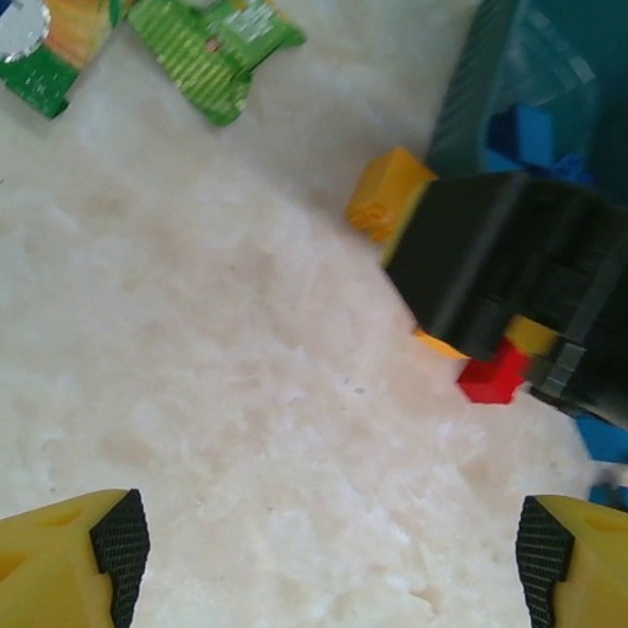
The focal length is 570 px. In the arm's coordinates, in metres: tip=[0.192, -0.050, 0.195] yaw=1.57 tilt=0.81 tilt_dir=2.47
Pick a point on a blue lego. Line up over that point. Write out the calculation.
Blue lego: pixel (609, 444)
Where the gripper would land: (98, 441)
Error right in the picture ~ 0.343 m
Error up in the picture ~ -0.012 m
Picture right, in the arm's axes = (cos(yaw), sin(yaw)) = (cos(1.57), sin(1.57)) = (0.001, 1.000)
Picture up, in the arm's axes = (-sin(yaw), cos(yaw)) = (-1.000, 0.001)
Move = error right * picture right + error up * picture up = 0.343 * (0.001, 1.000) + (-0.012) * (-1.000, 0.001) = (0.012, 0.343) m
New position = tip + move = (0.192, -0.050) + (0.012, 0.343) = (0.204, 0.293) m
Length of the move = sqrt(0.012**2 + 0.343**2) = 0.343 m
Already lined up (within 0.02 m)? 0.343 >= 0.02, so no
